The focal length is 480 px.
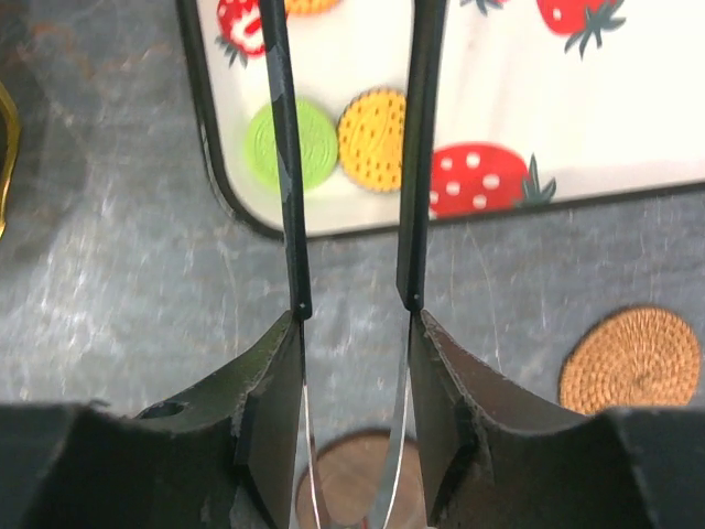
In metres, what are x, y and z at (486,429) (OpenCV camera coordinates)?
(0.018, 0.022, 0.062)

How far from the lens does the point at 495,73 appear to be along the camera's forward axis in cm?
24.5

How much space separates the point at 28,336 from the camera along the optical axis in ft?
0.800

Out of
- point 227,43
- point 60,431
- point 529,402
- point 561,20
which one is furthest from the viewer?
point 561,20

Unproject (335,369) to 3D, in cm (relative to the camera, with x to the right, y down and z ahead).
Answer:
(-0.9, 6.0, 27.3)

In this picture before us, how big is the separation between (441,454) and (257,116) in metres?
0.184

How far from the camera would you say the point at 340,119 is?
0.233m

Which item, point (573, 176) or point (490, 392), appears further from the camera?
point (573, 176)

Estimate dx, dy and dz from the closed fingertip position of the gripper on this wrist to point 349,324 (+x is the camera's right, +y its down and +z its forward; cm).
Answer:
(-0.3, 1.6, 11.8)

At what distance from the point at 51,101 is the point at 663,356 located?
37.2 cm

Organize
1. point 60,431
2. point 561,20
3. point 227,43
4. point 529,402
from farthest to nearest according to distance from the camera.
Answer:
point 561,20 > point 227,43 > point 529,402 > point 60,431

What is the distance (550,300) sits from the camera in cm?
28.3

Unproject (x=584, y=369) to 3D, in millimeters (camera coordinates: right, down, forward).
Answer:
(145, 66, 293)

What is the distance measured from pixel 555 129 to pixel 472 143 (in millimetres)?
49

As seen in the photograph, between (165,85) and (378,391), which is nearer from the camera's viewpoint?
(165,85)

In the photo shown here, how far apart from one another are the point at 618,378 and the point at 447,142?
187 millimetres

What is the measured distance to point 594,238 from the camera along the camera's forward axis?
278 mm

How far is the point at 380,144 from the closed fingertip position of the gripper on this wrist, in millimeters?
118

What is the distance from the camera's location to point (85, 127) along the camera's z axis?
0.739 ft

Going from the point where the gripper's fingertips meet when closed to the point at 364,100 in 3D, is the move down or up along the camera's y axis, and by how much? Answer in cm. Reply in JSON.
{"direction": "up", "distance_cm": 9.7}

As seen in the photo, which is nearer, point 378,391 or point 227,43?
point 227,43

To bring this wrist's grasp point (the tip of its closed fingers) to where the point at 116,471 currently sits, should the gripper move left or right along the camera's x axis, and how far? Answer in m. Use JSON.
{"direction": "left", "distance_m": 0.021}

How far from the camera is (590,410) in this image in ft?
0.983

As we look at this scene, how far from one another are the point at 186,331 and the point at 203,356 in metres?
0.017

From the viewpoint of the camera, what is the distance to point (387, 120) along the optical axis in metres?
0.235

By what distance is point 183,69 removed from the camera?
0.226m

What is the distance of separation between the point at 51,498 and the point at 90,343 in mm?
247
